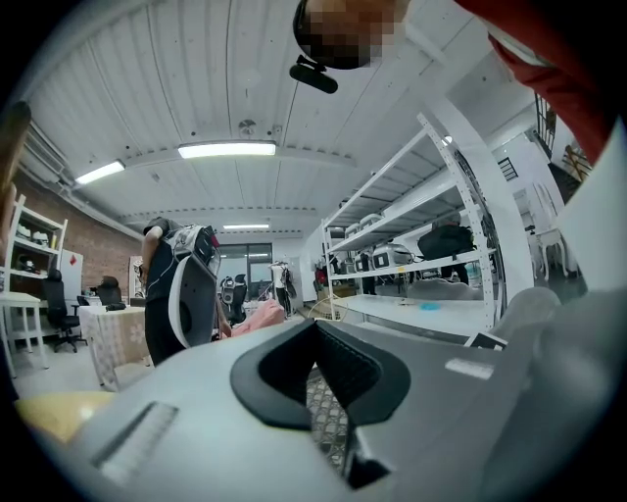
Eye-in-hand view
(1) which is deeper the spot at (341, 169) or the spot at (184, 212)
Solution: the spot at (184, 212)
(2) Which one is farther, camera-wise: the spot at (335, 121) or the spot at (291, 164)?
Solution: the spot at (291, 164)
(3) which is nearer, the spot at (320, 124) or the spot at (226, 195)
Solution: the spot at (320, 124)
